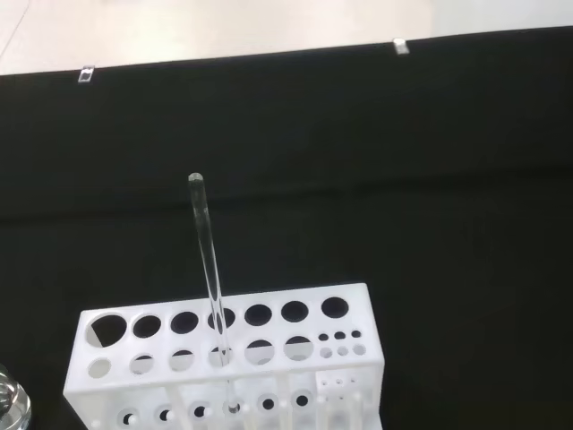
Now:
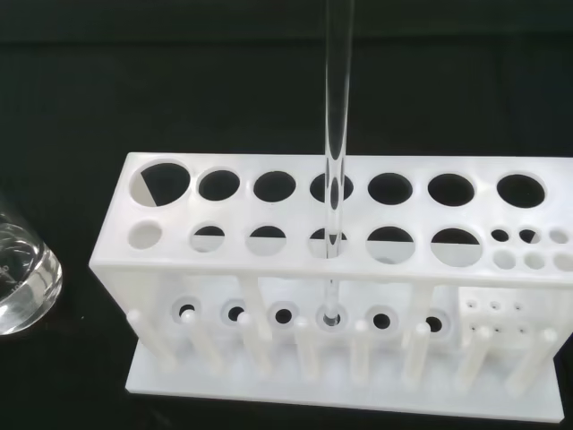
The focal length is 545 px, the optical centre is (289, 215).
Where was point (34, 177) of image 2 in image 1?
out of view
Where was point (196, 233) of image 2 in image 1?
[134, 361]
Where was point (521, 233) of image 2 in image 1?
[335, 334]
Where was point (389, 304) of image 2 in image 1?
[271, 391]
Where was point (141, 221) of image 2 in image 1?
[95, 359]
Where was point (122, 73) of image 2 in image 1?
[60, 239]
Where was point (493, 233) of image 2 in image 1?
[319, 336]
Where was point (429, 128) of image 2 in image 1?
[293, 259]
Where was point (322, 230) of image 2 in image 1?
[217, 348]
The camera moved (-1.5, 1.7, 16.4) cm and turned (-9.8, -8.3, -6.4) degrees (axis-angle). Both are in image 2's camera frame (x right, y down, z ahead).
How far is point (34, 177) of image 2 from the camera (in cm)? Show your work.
In image 1: out of view, so can't triangulate
Depth ≈ 40.8 cm
